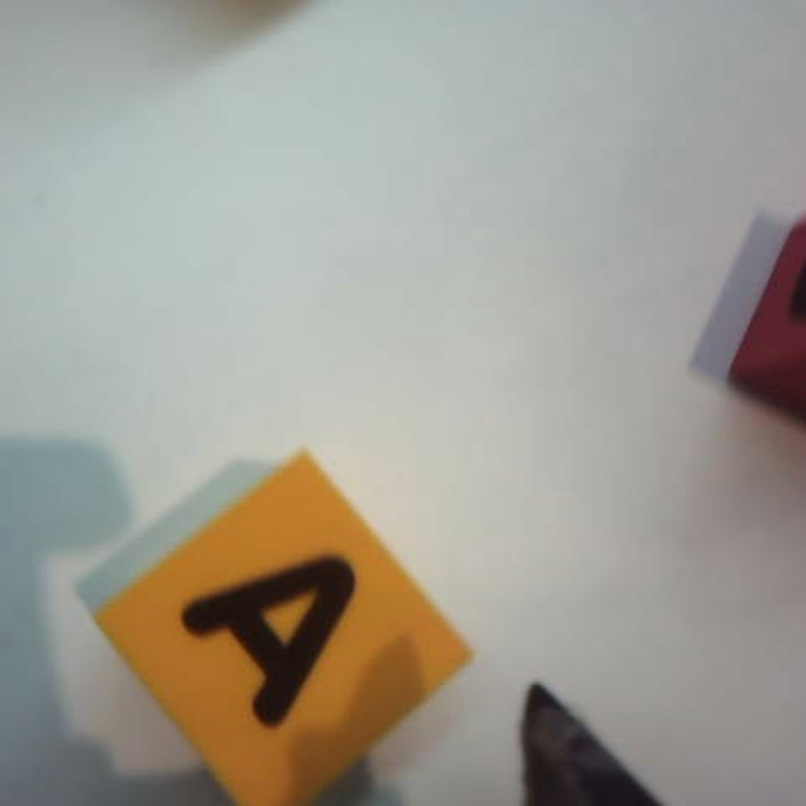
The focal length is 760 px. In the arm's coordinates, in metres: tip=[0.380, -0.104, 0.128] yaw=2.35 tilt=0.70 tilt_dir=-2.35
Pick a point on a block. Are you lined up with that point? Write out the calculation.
Block: at (279, 652)
Where the gripper would land if it went straight down: (243, 663)
Gap right in the image ~ 0.006 m
Gap up in the image ~ 0.001 m
Image right, in the arm's axes = (cos(yaw), sin(yaw)) = (cos(2.35), sin(2.35)) = (-0.703, 0.711)
Image up, in the arm's axes = (-sin(yaw), cos(yaw)) = (-0.711, -0.703)
Move = gap right * image right + gap up * image up = 0.006 * (-0.703, 0.711) + 0.001 * (-0.711, -0.703) = (-0.005, 0.004) m
Target = tip + move = (0.380, -0.104) + (-0.005, 0.004) = (0.375, -0.100) m
Distance to move = sqrt((-0.005)**2 + 0.004**2) = 0.006 m
Lined up (within 0.02 m)? 0.006 < 0.02, so yes
